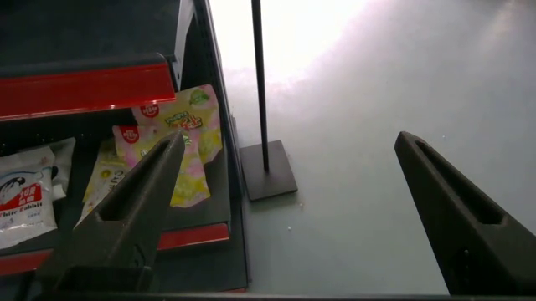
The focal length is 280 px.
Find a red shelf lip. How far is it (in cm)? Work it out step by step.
Pixel: (132, 86)
Endpoints: (83, 71), (87, 112)
Span in pixels = √((87 - 83)² + (112 - 71)²) = 41 px
True span ≈ 4.0 cm
Distance from the camera = focal length · true span / span in pixels = 280 · 4.0 / 41 = 27.3 cm
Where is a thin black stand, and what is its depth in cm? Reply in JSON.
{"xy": [270, 182], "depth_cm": 114.1}
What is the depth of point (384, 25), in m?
1.725
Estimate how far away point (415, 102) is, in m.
1.382
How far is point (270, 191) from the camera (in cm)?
112.1
